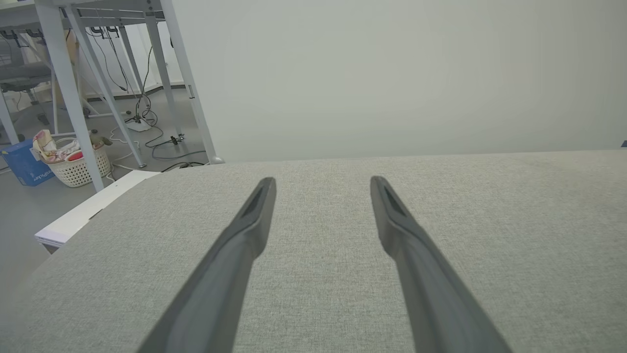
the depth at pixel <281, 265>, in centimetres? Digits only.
23.3
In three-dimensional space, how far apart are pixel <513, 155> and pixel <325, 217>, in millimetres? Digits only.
371
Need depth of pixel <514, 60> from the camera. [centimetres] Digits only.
51.4
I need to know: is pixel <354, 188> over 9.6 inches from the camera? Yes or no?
yes
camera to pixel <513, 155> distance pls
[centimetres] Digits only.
41.4
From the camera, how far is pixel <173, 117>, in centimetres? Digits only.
147.6
